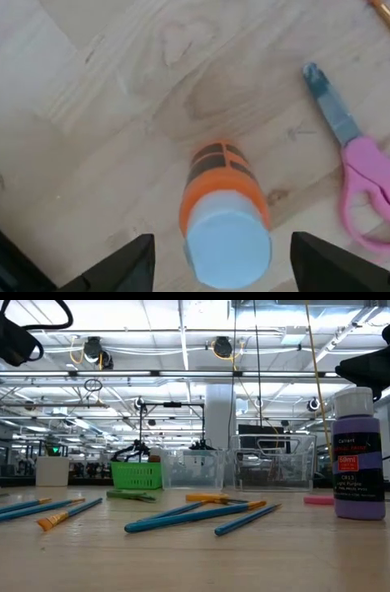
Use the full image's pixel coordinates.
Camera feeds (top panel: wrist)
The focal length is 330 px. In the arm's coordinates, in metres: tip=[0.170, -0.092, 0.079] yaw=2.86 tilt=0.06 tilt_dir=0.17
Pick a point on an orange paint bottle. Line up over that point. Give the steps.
Orange paint bottle: at (224, 219)
Where the gripper would land: (220, 242)
Error right in the image ≈ 0.001 m
Error up in the image ≈ 0.012 m
Image right, in the arm's axes = (cos(yaw), sin(yaw)) = (cos(2.86), sin(2.86)) = (-0.961, 0.278)
Image up, in the arm's axes = (-sin(yaw), cos(yaw)) = (-0.278, -0.961)
Move = error right * image right + error up * image up = 0.001 * (-0.961, 0.278) + 0.012 * (-0.278, -0.961) = (-0.004, -0.011) m
Goal = tip + move = (0.170, -0.092) + (-0.004, -0.011) = (0.166, -0.103) m
Length of the move = sqrt((-0.004)^2 + (-0.011)^2) = 0.012 m
Lined up already (within 0.02 m)? 0.012 < 0.02, so yes
